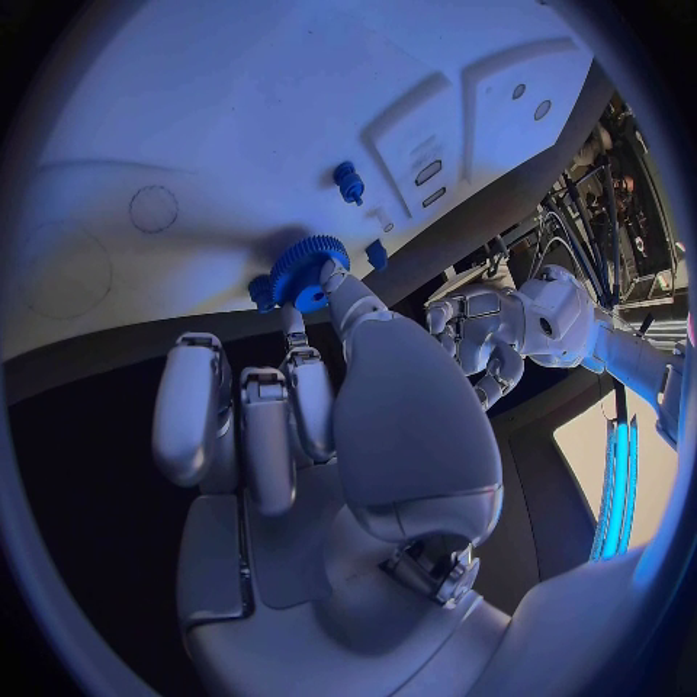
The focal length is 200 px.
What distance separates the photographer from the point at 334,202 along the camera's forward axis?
0.121 meters

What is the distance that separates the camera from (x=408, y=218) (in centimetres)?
18.0

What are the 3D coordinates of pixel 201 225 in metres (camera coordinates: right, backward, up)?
(-0.075, -0.079, 0.052)

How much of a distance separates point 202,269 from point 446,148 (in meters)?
0.178

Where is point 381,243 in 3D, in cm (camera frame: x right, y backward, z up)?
(4.1, -19.7, 9.1)

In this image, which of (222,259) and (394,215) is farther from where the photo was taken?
(394,215)

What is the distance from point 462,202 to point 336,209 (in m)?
0.175

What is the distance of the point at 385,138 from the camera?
80 millimetres

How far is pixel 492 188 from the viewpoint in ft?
0.577

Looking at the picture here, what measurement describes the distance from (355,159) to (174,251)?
11.1 centimetres

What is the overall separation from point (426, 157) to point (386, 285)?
0.299m

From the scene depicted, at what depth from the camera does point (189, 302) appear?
0.404ft

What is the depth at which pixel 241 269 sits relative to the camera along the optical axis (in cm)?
13.1

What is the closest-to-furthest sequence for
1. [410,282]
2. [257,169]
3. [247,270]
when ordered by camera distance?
1. [257,169]
2. [247,270]
3. [410,282]

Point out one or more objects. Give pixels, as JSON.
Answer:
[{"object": "blue gear", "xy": [302, 266]}]

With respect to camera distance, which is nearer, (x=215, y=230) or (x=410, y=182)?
(x=215, y=230)

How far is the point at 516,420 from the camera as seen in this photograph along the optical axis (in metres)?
1.851

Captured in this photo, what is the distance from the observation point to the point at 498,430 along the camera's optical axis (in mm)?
1943
